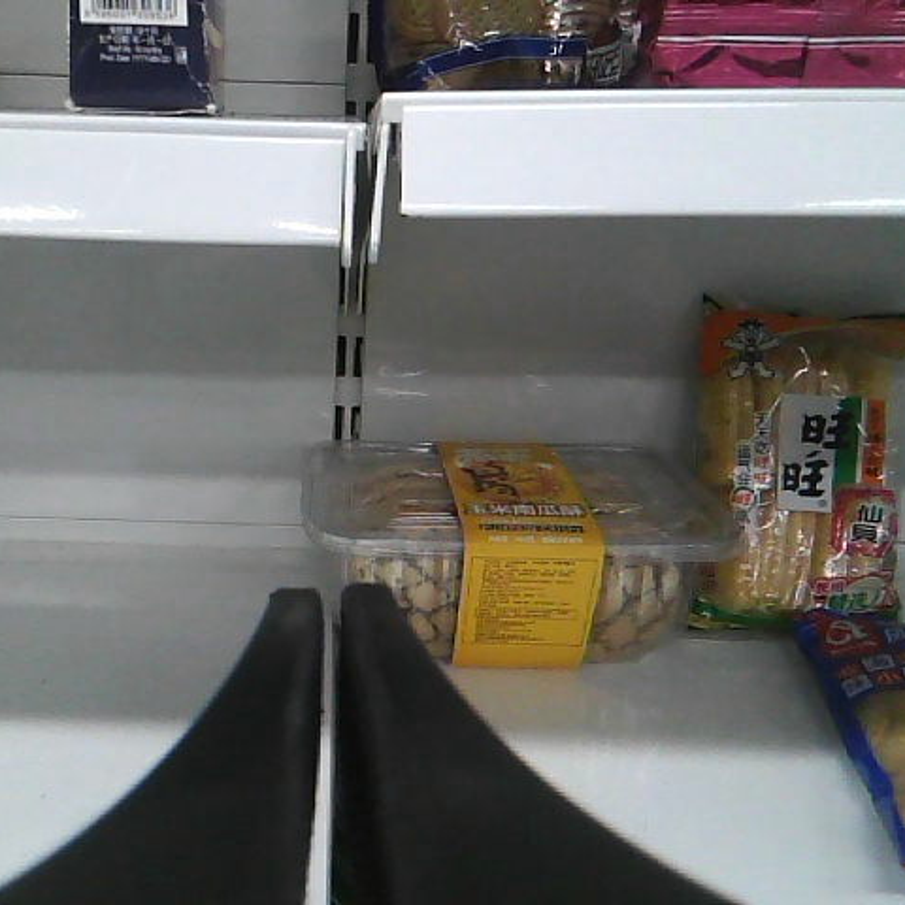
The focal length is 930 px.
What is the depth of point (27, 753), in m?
0.463
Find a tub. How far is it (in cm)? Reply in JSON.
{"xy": [515, 555], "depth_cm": 48.8}
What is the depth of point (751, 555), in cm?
56.0
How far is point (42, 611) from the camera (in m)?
0.587
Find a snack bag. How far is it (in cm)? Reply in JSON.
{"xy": [802, 474], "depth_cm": 56.2}
